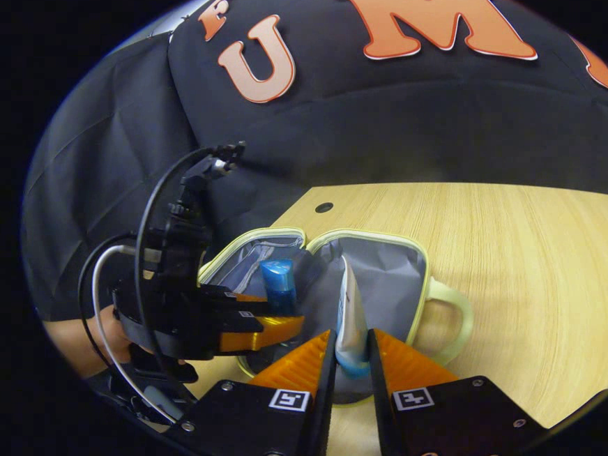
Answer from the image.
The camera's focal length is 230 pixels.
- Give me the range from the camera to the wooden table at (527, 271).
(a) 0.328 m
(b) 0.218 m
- b
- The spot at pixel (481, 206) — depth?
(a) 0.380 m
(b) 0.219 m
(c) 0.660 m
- a
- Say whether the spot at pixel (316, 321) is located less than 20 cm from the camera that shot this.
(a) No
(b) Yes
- a
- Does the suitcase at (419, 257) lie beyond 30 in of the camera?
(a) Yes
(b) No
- b
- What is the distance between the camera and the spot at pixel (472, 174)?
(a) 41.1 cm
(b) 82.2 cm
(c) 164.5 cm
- a
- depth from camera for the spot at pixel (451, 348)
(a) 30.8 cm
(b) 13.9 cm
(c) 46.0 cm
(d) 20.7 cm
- d
